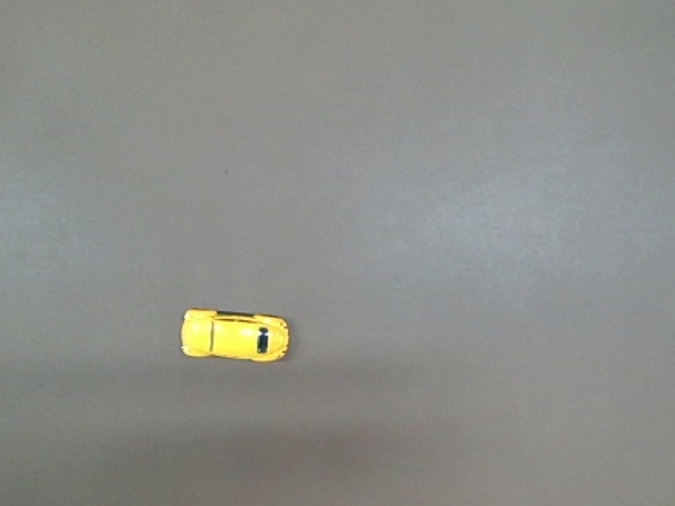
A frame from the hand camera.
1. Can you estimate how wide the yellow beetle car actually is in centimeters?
roughly 4.4 centimetres
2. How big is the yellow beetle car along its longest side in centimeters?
roughly 10.3 centimetres
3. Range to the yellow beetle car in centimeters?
roughly 57.8 centimetres
